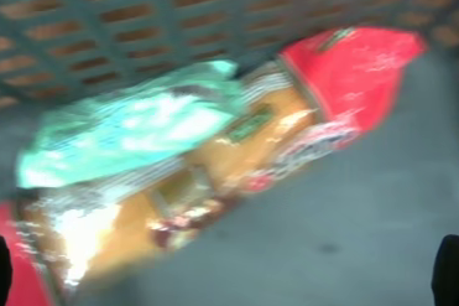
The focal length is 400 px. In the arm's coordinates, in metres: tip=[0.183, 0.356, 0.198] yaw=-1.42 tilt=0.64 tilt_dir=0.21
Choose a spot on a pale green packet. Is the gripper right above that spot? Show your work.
Pale green packet: at (128, 128)
Spot straight below the gripper: (224, 216)
Error right in the picture ≈ -0.052 m
Error up in the picture ≈ 0.050 m
Picture right, in the arm's axes = (cos(yaw), sin(yaw)) = (cos(-1.42), sin(-1.42)) = (0.150, -0.989)
Picture up, in the arm's axes = (-sin(yaw), cos(yaw)) = (0.989, 0.150)
Move = error right × picture right + error up × picture up = -0.052 × (0.150, -0.989) + 0.050 × (0.989, 0.150) = (0.042, 0.059) m
Target = tip + move = (0.183, 0.356) + (0.042, 0.059) = (0.225, 0.415) m
Distance to move = √(0.042² + 0.059²) = 0.072 m
Lined up (within 0.02 m)? 0.072 ≥ 0.02, so no
